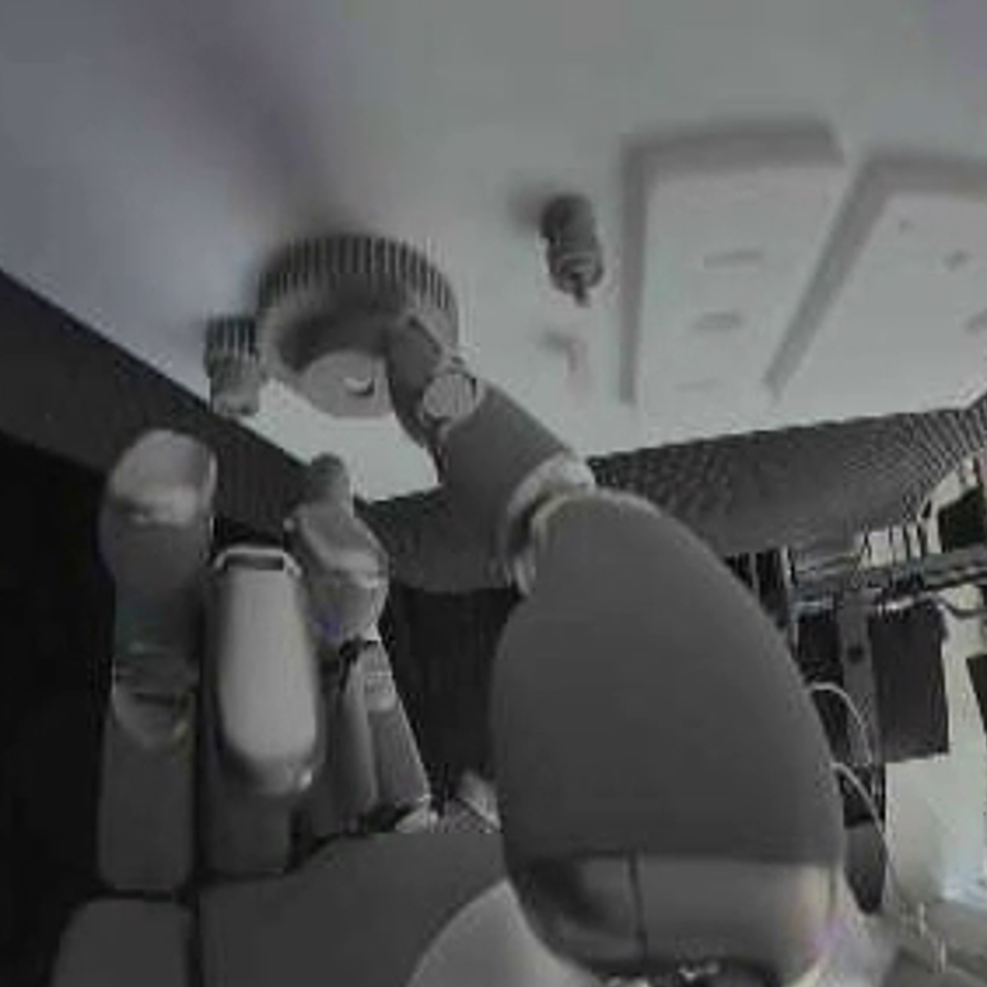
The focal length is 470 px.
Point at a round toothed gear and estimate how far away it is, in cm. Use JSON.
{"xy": [327, 306], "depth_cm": 11.5}
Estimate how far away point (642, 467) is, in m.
0.274
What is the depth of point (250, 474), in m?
0.258
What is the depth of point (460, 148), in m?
0.089
